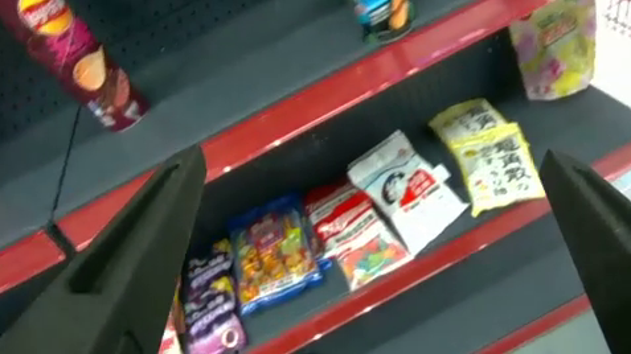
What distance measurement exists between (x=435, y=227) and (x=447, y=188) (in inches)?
3.26

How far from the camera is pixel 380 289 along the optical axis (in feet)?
2.559

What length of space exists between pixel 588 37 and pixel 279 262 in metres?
0.759

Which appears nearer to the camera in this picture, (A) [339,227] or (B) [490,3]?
(B) [490,3]

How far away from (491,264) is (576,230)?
3.707 ft

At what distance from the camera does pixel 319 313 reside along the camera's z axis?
78.0 cm

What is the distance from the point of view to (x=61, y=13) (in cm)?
50.7

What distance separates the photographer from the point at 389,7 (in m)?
0.462

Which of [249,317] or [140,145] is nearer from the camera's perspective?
[140,145]

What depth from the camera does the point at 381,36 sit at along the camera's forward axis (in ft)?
1.594

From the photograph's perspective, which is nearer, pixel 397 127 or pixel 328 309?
pixel 328 309

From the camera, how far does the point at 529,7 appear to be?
1.618 feet

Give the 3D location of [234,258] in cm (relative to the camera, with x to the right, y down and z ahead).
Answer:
(-16.2, 16.6, 90.1)

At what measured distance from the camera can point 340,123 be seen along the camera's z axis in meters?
0.919

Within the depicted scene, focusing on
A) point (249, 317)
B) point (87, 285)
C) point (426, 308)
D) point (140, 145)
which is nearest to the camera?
point (87, 285)

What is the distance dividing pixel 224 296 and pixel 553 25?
839mm

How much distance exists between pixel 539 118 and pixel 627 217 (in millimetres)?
896

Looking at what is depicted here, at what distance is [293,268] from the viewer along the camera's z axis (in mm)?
828

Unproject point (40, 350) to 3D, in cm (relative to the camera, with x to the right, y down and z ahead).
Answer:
(-4.1, 2.6, 6.8)

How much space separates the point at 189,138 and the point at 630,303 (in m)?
0.480

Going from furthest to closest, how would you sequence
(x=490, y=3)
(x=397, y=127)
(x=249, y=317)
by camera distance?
(x=397, y=127)
(x=249, y=317)
(x=490, y=3)

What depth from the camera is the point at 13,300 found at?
0.974 metres

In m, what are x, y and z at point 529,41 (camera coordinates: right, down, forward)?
(0.428, -0.270, 0.849)
